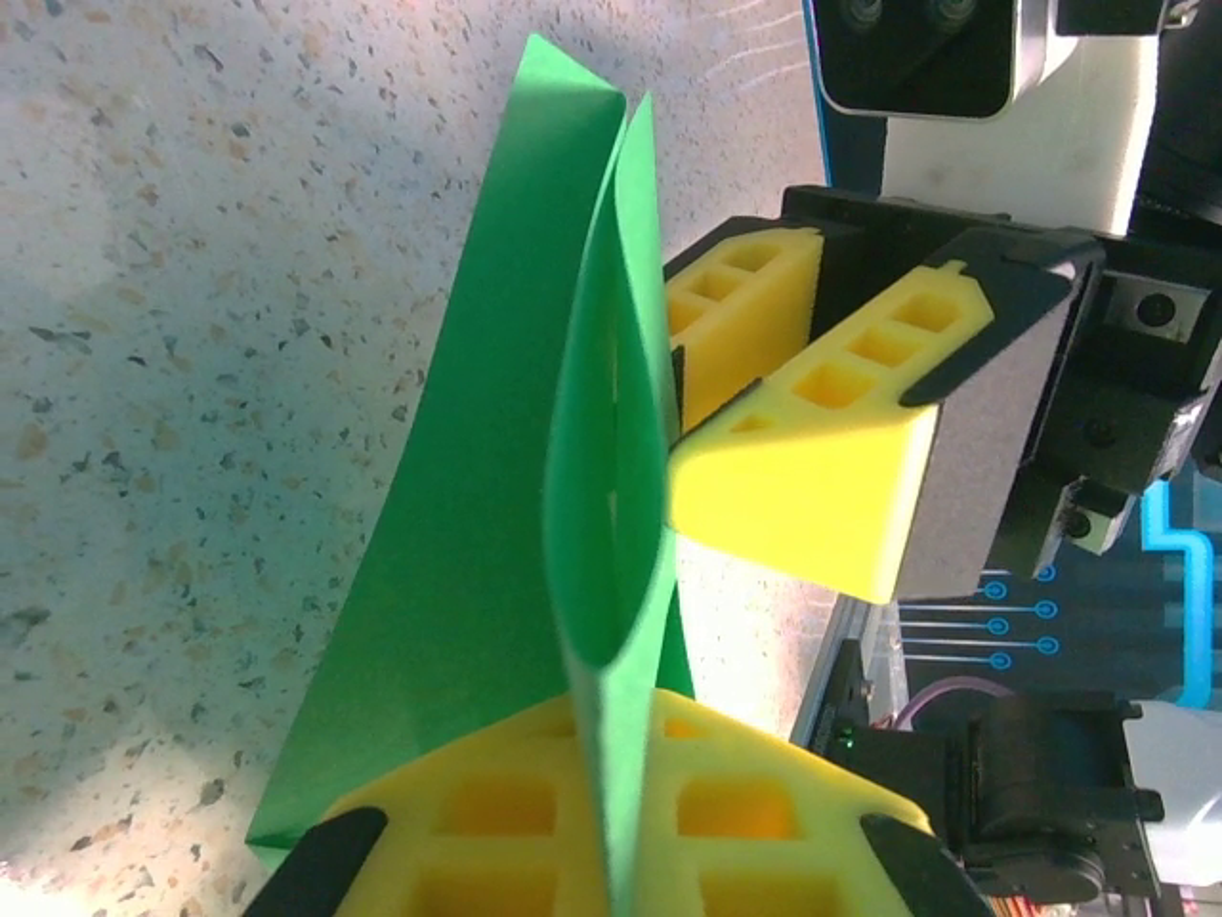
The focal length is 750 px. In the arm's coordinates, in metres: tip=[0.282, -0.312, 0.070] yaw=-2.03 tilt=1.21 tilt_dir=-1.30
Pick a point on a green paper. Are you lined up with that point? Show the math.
Green paper: at (510, 591)
Where the gripper would land if lowered straight down: (443, 714)
Gap right in the picture: about 0.001 m
Gap up in the picture: about 0.017 m
Picture right, in the arm's axes = (cos(yaw), sin(yaw)) = (cos(-2.03), sin(-2.03)) = (-0.443, -0.896)
Picture up, in the arm's axes = (-sin(yaw), cos(yaw)) = (0.896, -0.443)
Move = gap right * picture right + gap up * picture up = 0.001 * (-0.443, -0.896) + 0.017 * (0.896, -0.443) = (0.015, -0.008) m
New position = tip + move = (0.282, -0.312) + (0.015, -0.008) = (0.297, -0.320) m
Distance to move = sqrt(0.015^2 + (-0.008)^2) = 0.017 m
Lined up (within 0.02 m)? 0.017 < 0.02, so yes
